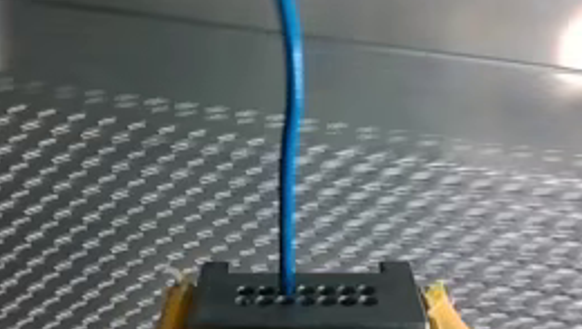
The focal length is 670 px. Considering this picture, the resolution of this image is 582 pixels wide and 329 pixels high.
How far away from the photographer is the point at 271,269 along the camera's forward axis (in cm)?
47.2

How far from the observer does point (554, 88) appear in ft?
1.41

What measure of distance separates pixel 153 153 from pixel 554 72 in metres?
0.26

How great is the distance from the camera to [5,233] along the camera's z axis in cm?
47.9

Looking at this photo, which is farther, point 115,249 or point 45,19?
point 115,249

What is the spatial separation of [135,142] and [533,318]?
0.992 feet

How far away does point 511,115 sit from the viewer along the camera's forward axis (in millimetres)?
434

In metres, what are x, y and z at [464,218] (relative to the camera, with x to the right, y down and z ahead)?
(0.117, 0.036, 0.453)

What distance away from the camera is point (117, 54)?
0.44m

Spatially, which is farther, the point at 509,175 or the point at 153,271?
the point at 153,271

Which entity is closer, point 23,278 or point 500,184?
point 500,184

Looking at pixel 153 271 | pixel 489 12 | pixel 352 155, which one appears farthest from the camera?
pixel 153 271

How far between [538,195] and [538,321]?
0.09m

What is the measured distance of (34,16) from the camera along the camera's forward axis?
438mm

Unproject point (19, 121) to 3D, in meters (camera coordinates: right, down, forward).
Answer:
(-0.182, -0.028, 0.456)

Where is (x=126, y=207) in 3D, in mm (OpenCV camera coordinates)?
(-114, 30, 467)

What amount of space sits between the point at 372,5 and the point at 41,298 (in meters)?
0.31

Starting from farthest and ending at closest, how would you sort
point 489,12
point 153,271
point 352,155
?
1. point 153,271
2. point 352,155
3. point 489,12

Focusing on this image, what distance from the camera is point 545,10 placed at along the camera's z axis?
0.42 m

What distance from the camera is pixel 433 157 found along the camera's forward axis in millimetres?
444

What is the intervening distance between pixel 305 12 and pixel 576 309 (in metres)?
0.28

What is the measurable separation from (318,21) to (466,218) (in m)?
0.16

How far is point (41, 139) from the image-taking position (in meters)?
0.46
